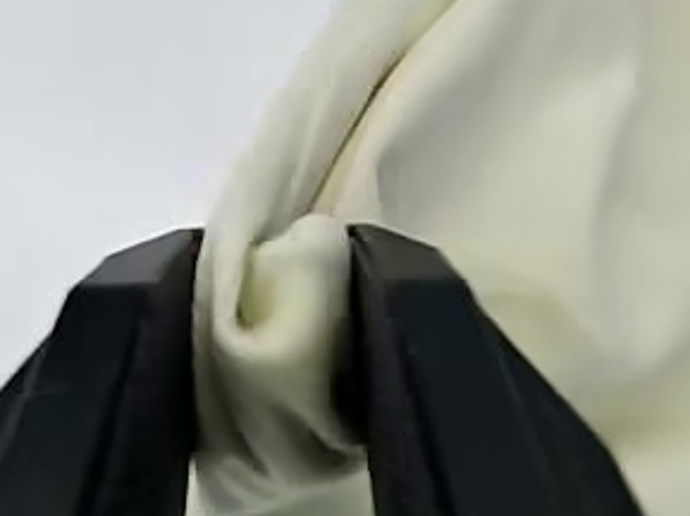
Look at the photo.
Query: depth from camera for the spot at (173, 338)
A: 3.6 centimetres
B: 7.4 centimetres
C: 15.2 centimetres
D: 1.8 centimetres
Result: B: 7.4 centimetres
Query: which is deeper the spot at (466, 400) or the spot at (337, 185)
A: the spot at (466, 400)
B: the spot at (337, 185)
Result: B: the spot at (337, 185)
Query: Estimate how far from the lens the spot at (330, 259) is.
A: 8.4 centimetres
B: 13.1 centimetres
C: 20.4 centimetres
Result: A: 8.4 centimetres
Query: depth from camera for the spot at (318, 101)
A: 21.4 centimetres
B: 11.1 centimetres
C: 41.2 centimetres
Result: B: 11.1 centimetres
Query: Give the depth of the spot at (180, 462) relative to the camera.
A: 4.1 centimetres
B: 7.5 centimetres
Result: B: 7.5 centimetres
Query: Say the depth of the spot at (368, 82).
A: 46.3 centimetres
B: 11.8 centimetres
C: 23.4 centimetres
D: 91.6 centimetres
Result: B: 11.8 centimetres
